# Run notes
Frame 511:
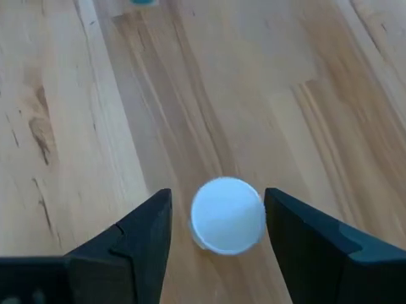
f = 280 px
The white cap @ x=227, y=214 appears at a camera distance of 9.4 centimetres.
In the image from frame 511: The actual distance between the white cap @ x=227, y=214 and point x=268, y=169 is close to 7.5 centimetres.
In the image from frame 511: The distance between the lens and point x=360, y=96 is 17.9 centimetres.
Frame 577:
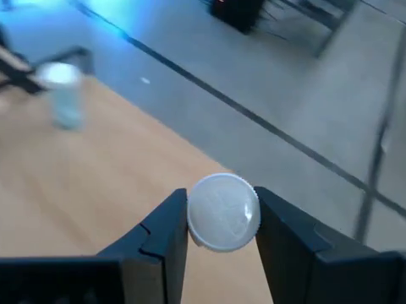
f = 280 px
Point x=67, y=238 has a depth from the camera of 20.8 centimetres.
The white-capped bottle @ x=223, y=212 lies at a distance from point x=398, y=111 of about 302.4 centimetres.
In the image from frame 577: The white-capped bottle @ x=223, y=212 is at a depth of 9.2 centimetres.
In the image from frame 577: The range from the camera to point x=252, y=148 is 174.6 centimetres.
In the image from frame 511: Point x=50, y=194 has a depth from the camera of 15.0 centimetres.
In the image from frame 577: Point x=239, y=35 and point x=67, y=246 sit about 266.5 centimetres from each other.
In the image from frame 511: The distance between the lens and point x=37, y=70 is 17.0 centimetres.
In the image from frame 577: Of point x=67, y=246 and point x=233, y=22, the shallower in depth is point x=67, y=246.
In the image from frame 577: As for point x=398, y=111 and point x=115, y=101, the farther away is point x=398, y=111.
